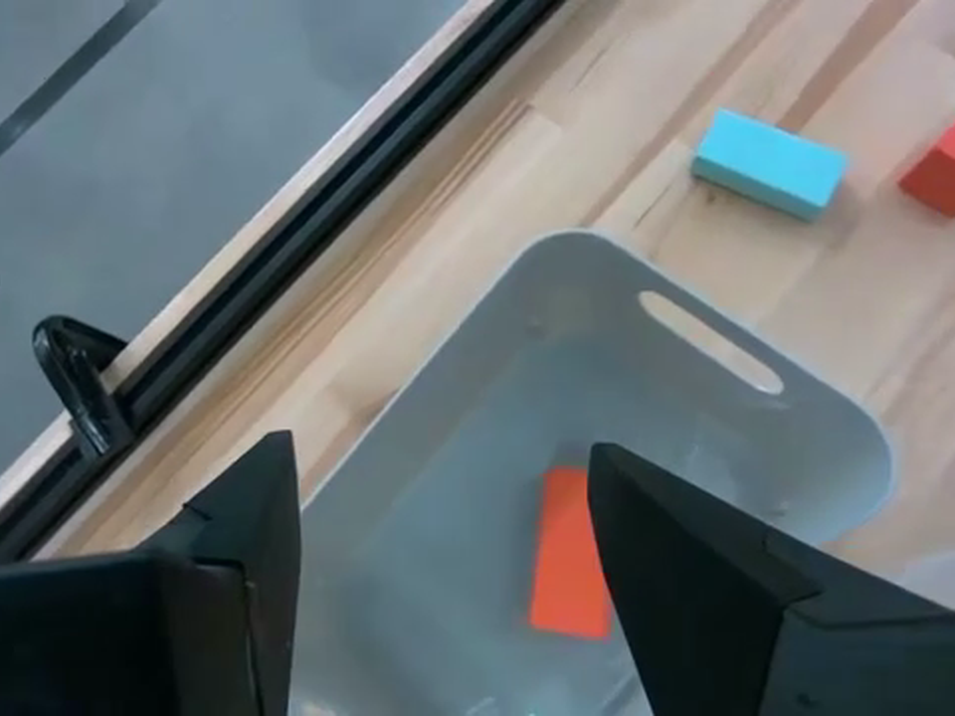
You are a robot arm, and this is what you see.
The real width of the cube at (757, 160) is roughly 3 cm.
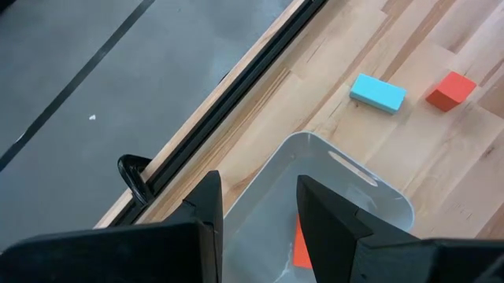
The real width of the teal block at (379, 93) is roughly 3 cm.
